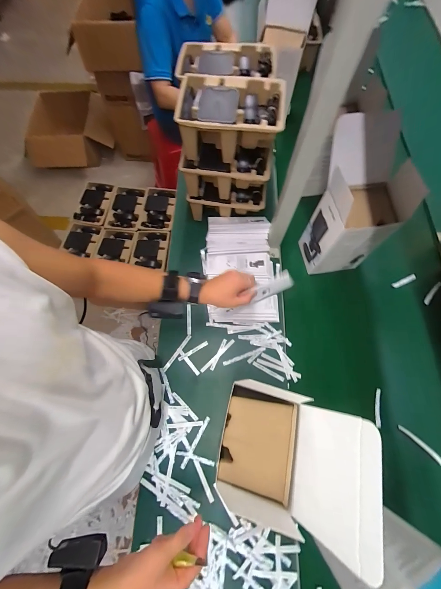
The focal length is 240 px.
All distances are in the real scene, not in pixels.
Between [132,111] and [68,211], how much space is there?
2.917 ft

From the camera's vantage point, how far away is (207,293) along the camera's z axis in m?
0.495

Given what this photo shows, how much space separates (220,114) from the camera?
0.494 metres

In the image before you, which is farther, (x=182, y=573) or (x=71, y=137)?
(x=71, y=137)

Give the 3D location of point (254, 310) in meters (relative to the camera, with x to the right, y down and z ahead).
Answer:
(0.093, 0.045, 0.670)

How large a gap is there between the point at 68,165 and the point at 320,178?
70.41 inches

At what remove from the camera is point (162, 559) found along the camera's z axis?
34.6cm

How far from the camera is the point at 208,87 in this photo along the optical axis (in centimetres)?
53.5

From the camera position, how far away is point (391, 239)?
0.841 m

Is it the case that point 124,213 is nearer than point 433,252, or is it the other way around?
point 433,252

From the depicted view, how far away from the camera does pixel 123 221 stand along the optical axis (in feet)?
3.477

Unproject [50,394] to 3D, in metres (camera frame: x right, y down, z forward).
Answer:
(-0.179, 0.105, 0.256)

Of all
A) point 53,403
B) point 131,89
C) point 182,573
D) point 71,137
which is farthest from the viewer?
point 71,137

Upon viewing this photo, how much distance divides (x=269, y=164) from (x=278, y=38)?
2.013 feet

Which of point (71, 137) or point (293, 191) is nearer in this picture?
point (293, 191)

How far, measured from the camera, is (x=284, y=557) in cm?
49.9

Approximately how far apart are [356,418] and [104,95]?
1.989 meters

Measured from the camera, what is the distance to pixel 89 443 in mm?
312

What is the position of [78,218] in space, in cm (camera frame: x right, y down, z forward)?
(-61.9, -33.1, 105.5)

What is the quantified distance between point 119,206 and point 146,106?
0.817 metres

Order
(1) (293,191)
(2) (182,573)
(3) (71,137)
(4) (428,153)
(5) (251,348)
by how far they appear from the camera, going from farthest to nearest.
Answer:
(3) (71,137)
(4) (428,153)
(5) (251,348)
(1) (293,191)
(2) (182,573)

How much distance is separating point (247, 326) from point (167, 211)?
69.8cm

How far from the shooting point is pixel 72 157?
5.567 ft
